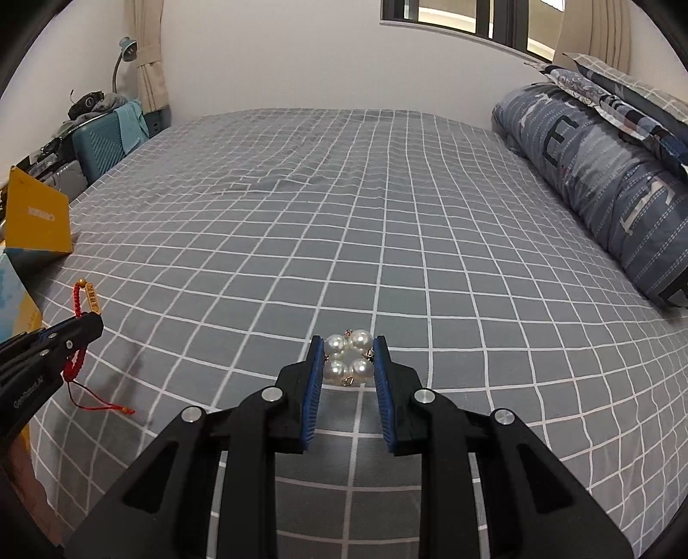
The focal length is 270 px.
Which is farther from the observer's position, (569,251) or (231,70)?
(231,70)

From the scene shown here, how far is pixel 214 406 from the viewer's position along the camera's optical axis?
0.153 metres

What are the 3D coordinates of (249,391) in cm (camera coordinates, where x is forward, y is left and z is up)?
(16.6, 7.2, -7.8)

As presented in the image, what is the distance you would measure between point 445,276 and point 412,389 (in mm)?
217

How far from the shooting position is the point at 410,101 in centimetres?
80.1

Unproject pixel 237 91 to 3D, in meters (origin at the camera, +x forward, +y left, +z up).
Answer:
(0.801, 0.463, 0.763)

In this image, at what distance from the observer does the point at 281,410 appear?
7.0cm

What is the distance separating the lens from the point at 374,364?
107 mm

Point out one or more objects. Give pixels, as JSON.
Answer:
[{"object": "pearl bracelet", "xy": [348, 357]}]

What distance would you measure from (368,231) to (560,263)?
0.301m

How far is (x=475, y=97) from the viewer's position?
0.736m

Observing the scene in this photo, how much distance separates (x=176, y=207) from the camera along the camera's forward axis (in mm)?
393

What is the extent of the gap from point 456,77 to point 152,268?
3.452 feet

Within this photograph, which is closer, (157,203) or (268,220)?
(268,220)

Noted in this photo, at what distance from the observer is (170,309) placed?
217 mm

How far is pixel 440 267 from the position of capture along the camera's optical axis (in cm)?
29.0

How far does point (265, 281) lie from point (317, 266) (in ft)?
0.185

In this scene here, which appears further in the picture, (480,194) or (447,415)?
(480,194)
